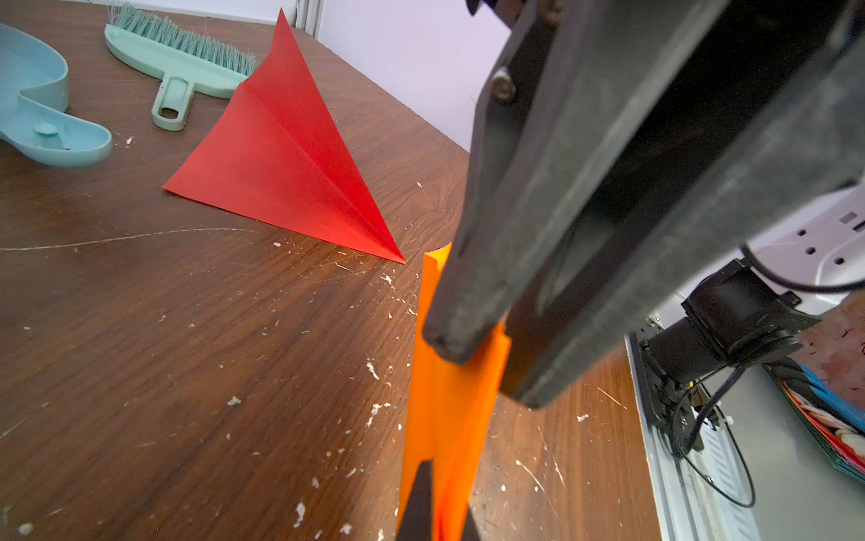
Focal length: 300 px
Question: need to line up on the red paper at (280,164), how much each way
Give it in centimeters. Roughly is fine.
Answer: left: 15; up: 6

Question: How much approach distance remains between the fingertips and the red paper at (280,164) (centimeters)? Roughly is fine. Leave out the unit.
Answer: 25

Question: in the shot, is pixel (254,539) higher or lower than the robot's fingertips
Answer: lower

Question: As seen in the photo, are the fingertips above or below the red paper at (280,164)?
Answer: below

